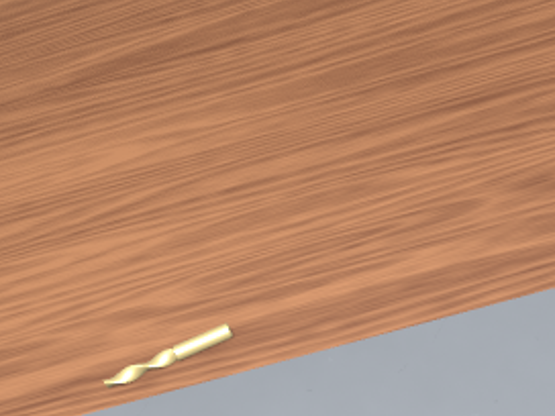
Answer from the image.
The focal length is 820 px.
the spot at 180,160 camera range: 62.0 cm.
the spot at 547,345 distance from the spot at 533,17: 29.6 cm.
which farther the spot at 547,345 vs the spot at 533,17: The spot at 533,17.
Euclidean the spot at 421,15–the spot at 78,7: 33.8 cm.
